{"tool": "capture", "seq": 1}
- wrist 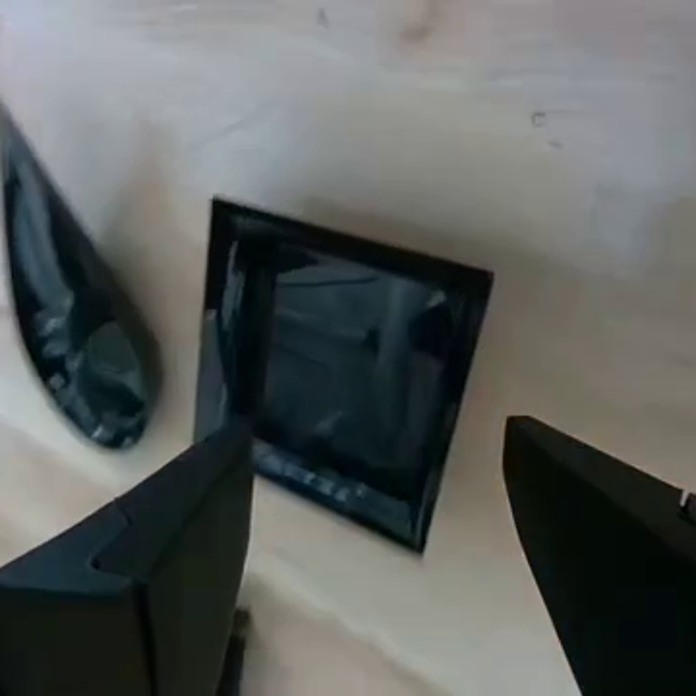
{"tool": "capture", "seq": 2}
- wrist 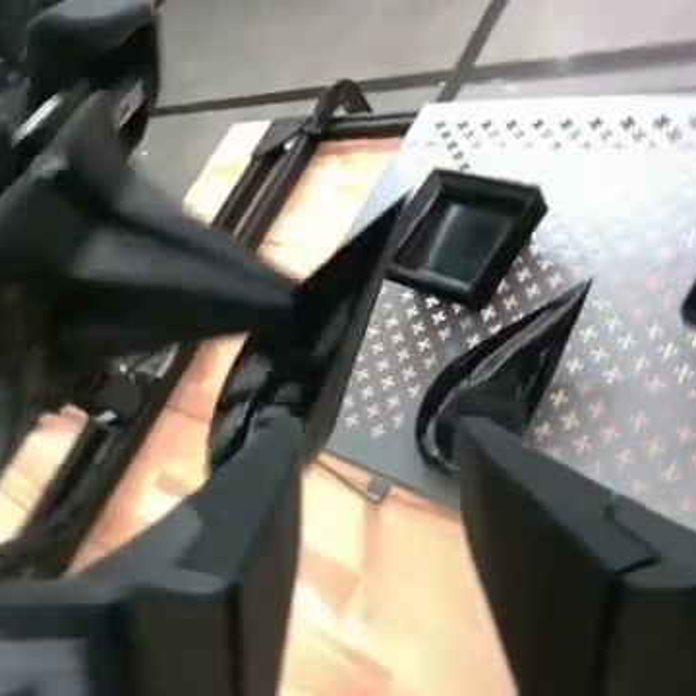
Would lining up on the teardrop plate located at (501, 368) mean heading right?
Yes
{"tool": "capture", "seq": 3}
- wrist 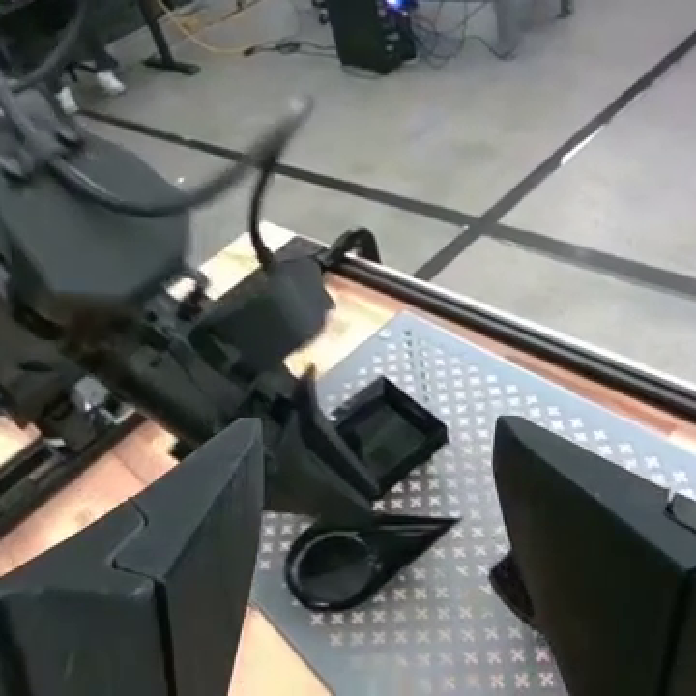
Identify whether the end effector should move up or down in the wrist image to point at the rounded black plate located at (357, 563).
Down
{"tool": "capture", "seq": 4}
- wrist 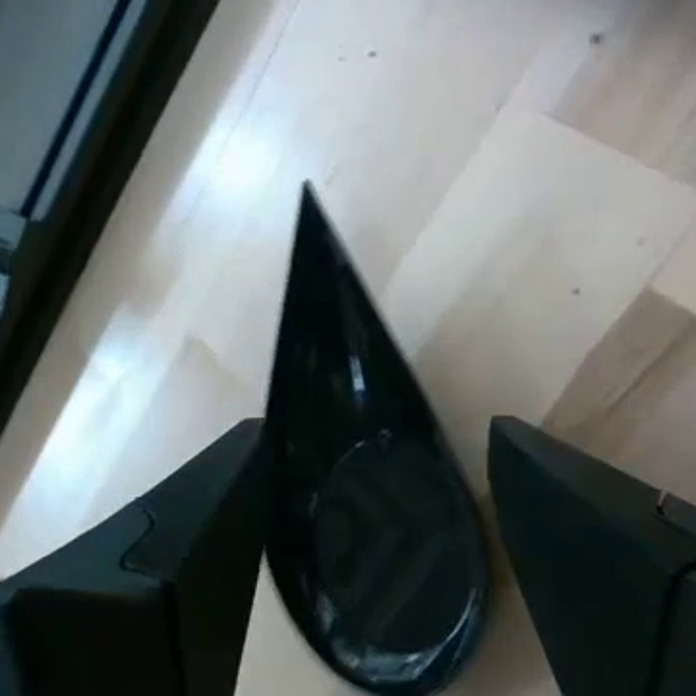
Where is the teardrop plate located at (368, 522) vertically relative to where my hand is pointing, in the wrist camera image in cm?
2.2 centimetres down
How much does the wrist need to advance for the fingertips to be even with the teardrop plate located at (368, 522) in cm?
Approximately 0.9 centimetres
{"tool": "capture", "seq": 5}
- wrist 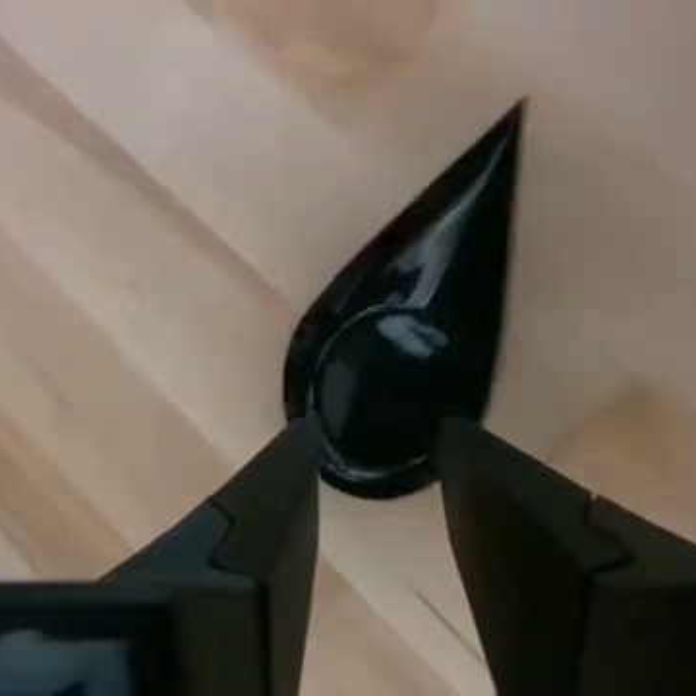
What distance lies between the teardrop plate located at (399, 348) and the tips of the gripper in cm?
Approximately 4.6 centimetres
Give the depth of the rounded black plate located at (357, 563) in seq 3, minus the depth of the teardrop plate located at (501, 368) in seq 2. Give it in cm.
8.0 centimetres
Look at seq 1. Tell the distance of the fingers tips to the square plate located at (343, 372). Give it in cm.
Approximately 3.1 centimetres
